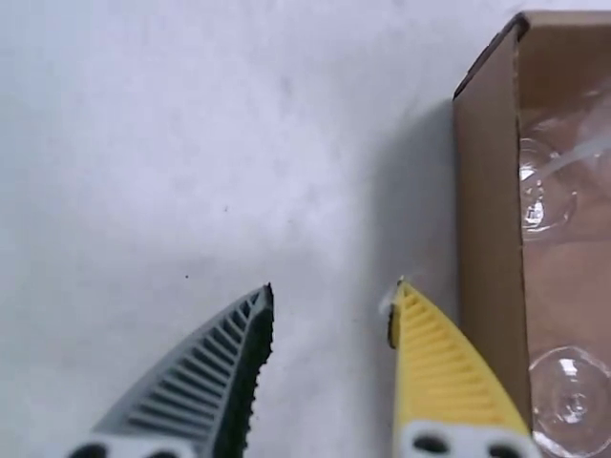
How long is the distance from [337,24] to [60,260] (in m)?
0.139

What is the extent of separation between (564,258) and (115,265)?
0.554ft

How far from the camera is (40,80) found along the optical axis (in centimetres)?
16.6

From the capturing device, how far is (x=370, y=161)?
0.169 meters

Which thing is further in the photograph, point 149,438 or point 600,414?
point 600,414

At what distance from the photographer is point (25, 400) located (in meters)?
0.160

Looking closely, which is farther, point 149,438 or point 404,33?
point 404,33

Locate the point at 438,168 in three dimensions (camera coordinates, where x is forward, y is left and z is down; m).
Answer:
(0.170, -0.055, -0.022)

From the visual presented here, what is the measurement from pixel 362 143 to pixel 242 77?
53 mm

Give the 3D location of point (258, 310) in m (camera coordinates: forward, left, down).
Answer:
(0.118, 0.010, 0.023)

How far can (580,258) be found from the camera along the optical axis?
0.164 meters

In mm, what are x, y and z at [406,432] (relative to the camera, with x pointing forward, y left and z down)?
(79, -20, 38)

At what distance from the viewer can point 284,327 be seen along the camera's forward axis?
0.164 metres

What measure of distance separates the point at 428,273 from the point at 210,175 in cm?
9.2

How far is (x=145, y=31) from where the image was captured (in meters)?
0.168

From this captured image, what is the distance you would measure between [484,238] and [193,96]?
0.383ft

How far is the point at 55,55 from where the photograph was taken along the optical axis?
0.166m

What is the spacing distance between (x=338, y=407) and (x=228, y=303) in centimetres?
5.7

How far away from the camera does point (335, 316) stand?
16.5 centimetres

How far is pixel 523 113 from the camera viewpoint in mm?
168
